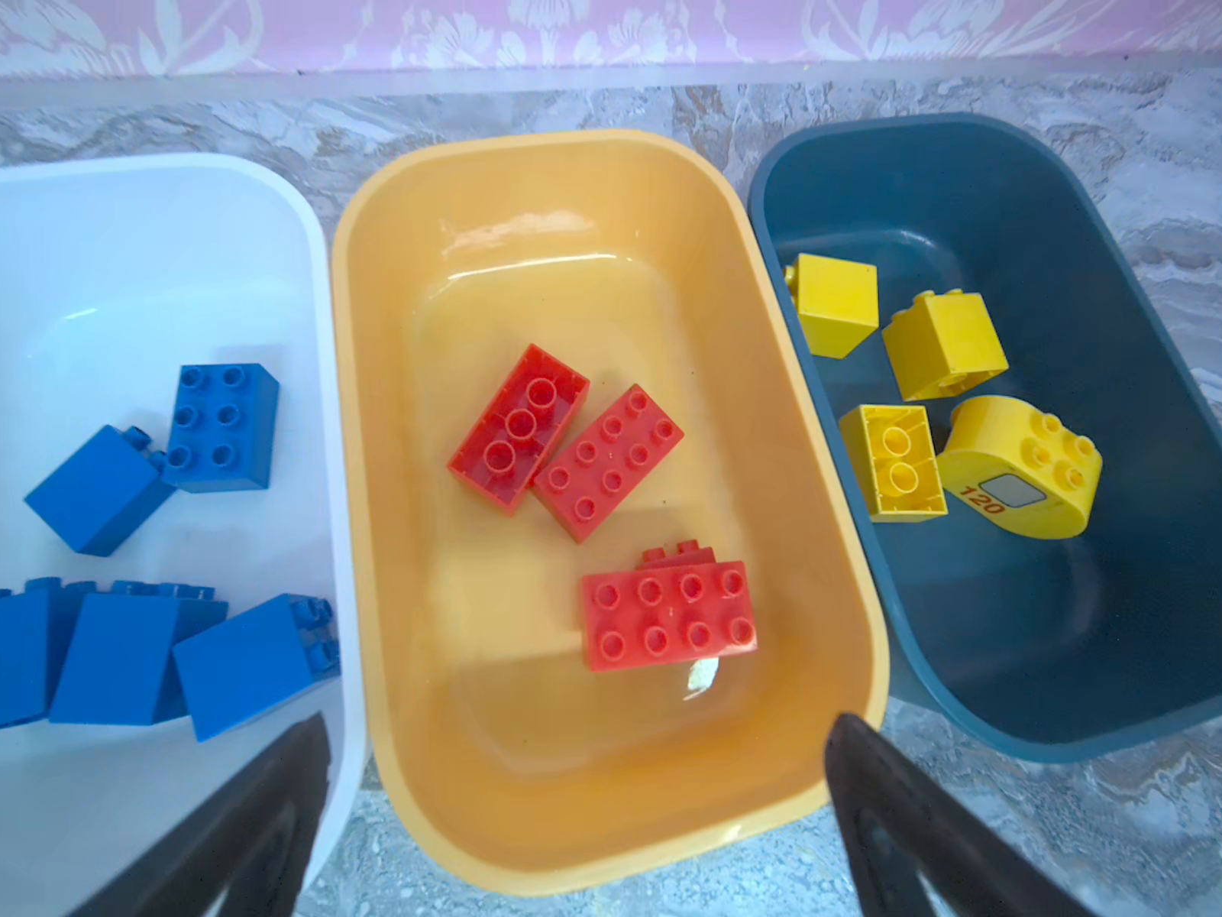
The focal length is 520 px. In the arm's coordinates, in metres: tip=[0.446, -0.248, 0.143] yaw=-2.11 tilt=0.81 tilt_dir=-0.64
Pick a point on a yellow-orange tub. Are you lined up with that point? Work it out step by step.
Yellow-orange tub: pixel (560, 778)
Going straight down, the gripper lands at: (540, 690)
Gap right in the picture ≈ 0.008 m
Gap up in the picture ≈ -0.028 m
Picture right, in the arm's axes = (cos(yaw), sin(yaw)) = (cos(-2.11), sin(-2.11)) = (-0.513, -0.858)
Picture up, in the arm's axes = (-sin(yaw), cos(yaw)) = (0.858, -0.513)
Move = gap right × picture right + gap up × picture up = 0.008 × (-0.513, -0.858) + (-0.028) × (0.858, -0.513) = (-0.028, 0.007) m
Goal = tip + move = (0.446, -0.248) + (-0.028, 0.007) = (0.418, -0.241) m
Length of the move = √((-0.028)² + 0.007²) = 0.029 m
Lined up (within 0.02 m)? 0.029 ≥ 0.02, so no
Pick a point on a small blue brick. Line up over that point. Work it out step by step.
Small blue brick: pixel (270, 651)
Going straight down, the gripper lands at: (540, 690)
Gap right in the picture ≈ -0.095 m
Gap up in the picture ≈ 0.015 m
Picture right, in the arm's axes = (cos(yaw), sin(yaw)) = (cos(-2.11), sin(-2.11)) = (-0.513, -0.858)
Picture up, in the arm's axes = (-sin(yaw), cos(yaw)) = (0.858, -0.513)
Move = gap right × picture right + gap up × picture up = -0.095 × (-0.513, -0.858) + 0.015 × (0.858, -0.513) = (0.062, 0.074) m
Goal = tip + move = (0.446, -0.248) + (0.062, 0.074) = (0.508, -0.174) m
Length of the move = √(0.062² + 0.074²) = 0.097 m
Lined up before moving (within 0.02 m)? 0.097 ≥ 0.02, so no
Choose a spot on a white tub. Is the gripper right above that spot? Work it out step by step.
White tub: pixel (41, 284)
Going straight down, the gripper lands at: (540, 690)
Gap right in the picture ≈ -0.216 m
Gap up in the picture ≈ 0.151 m
Picture right, in the arm's axes = (cos(yaw), sin(yaw)) = (cos(-2.11), sin(-2.11)) = (-0.513, -0.858)
Picture up, in the arm's axes = (-sin(yaw), cos(yaw)) = (0.858, -0.513)
Move = gap right × picture right + gap up × picture up = -0.216 × (-0.513, -0.858) + 0.151 × (0.858, -0.513) = (0.240, 0.108) m
Goal = tip + move = (0.446, -0.248) + (0.240, 0.108) = (0.686, -0.140) m
Length of the move = √(0.240² + 0.108²) = 0.263 m
Lined up (within 0.02 m)? 0.263 ≥ 0.02, so no
